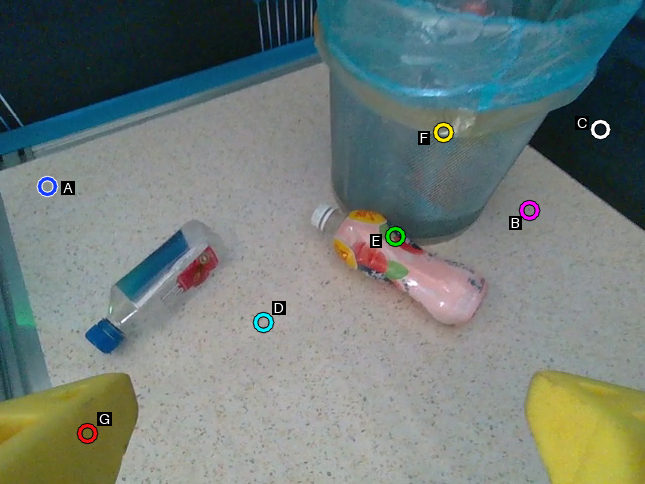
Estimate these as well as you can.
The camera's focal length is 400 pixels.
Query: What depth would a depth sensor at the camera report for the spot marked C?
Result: About 51.8 cm from the camera.
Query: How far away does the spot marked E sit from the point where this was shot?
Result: Depth: 42.8 cm.
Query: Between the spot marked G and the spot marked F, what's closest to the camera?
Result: I'd say the spot marked G.
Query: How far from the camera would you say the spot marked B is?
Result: Roughly 53.8 cm.
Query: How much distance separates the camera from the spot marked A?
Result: The camera is 53.4 cm from the spot marked A.
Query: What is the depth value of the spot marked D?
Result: Around 43.2 cm.
